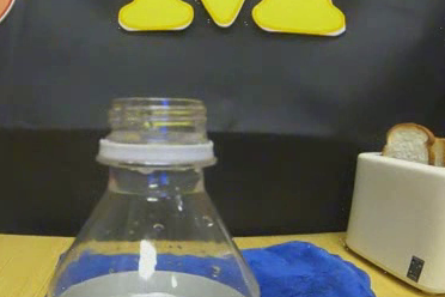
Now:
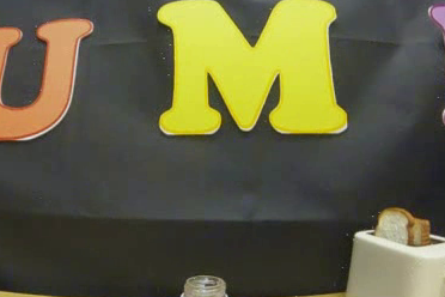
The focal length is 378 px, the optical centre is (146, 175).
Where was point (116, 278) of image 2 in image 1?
[65, 208]
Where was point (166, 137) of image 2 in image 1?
[127, 33]
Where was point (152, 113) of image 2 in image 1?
[110, 7]
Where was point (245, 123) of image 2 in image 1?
[223, 19]
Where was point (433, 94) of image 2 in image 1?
[441, 6]
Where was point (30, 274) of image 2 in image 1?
out of view
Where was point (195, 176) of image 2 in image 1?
[161, 80]
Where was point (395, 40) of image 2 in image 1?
out of view
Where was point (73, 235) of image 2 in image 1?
[12, 155]
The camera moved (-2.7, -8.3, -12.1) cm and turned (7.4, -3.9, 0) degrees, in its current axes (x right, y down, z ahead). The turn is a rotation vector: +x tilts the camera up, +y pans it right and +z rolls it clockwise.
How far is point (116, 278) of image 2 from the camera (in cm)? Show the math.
Same point in image 1: (65, 208)
Lens distortion: too large to triangulate
Depth ≈ 64.6 cm
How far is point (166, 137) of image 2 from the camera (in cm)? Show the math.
Same point in image 1: (127, 33)
Lens distortion: too large to triangulate
Depth ≈ 63.8 cm
